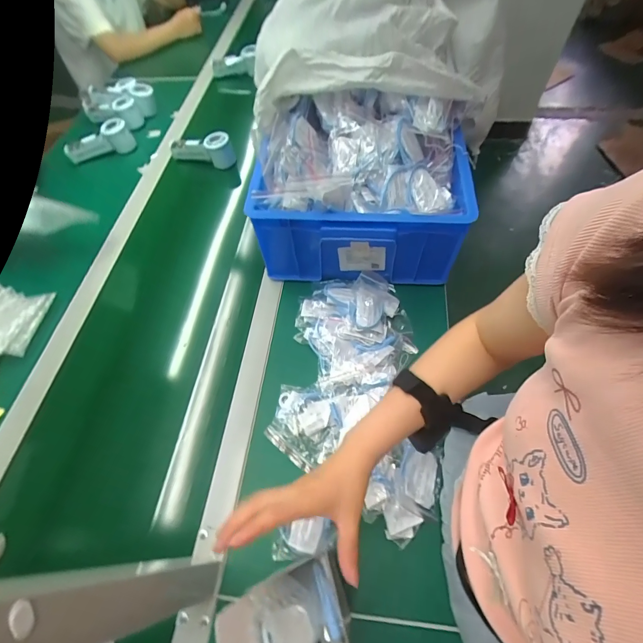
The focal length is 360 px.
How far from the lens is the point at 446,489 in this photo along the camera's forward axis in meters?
0.422

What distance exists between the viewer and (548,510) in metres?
0.196

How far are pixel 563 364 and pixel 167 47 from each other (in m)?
1.549

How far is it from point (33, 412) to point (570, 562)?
29.09 inches

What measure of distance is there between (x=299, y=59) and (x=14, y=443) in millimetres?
726

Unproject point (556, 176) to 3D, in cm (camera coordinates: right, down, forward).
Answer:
(145.4, -89.2, 217.7)

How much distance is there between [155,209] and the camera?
0.868 meters

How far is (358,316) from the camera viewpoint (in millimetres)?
576

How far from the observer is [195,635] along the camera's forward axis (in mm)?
415

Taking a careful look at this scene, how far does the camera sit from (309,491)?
31.8 centimetres

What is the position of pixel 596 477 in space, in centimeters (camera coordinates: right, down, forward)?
(13.8, 7.8, 17.4)

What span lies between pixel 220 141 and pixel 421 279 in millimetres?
553

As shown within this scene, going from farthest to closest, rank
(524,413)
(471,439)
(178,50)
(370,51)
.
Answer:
(178,50)
(370,51)
(471,439)
(524,413)

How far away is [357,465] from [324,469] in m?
0.033

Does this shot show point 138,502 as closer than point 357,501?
No

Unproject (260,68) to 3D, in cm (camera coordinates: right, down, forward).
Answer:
(-10.3, -43.2, 61.6)

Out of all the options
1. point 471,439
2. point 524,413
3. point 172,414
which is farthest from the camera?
point 172,414

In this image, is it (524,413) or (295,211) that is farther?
(295,211)

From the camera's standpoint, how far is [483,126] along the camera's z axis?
808 mm

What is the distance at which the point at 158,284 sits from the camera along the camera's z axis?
2.952 ft

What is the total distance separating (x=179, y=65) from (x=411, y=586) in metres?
1.620

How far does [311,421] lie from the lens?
0.517 m

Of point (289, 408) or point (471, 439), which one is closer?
point (471, 439)
